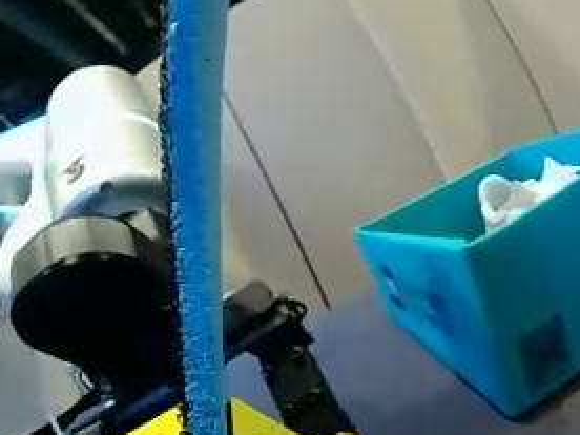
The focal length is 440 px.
**Question:** depth of the spot at pixel 467,160
Use feet. Digits only.
**Answer:** 5.8

**Question:** Let me know whether the spot at pixel 89,211 is farther from the camera than 1ft. (yes/no)
**Answer:** no

**Question:** nearer the camera? the spot at pixel 520,356 or the spot at pixel 438,85
**Answer:** spot at pixel 520,356

**Question:** how far is the spot at pixel 5,108 from the spot at pixel 520,356 in real life
Use feet. Digits only.
**Answer:** 20.9

**Question:** How far from the camera would you say the spot at pixel 444,32 is (feet)? Digits only.
**Answer:** 5.9

**Question:** Between the spot at pixel 5,108 and the spot at pixel 415,22, which is at greater depth?
**Answer:** spot at pixel 5,108

